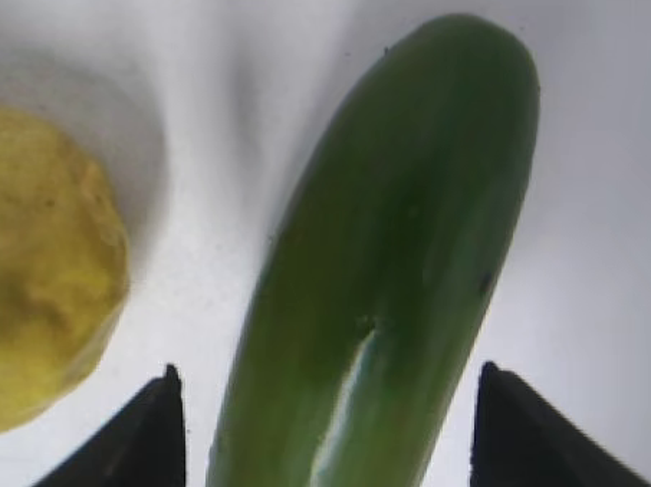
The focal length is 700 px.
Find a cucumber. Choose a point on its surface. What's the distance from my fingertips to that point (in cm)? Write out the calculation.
Where the fingertips would meet: at (326, 413), depth ≈ 12.1 cm
Cucumber: at (380, 273), depth ≈ 13.3 cm
Forward = object depth - fingertip depth = 13.3 - 12.1 = 1.2 cm
Right of the fingertips ≈ 1.0 cm
Down from the fingertips ≈ -2.4 cm
Straight-line distance = √(forward² + right² + down²) = √(1.2² + 1.0² + (-2.4)²) = 2.9 cm
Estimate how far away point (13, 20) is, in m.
0.16
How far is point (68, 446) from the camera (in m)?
0.20
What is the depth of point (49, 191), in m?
0.13
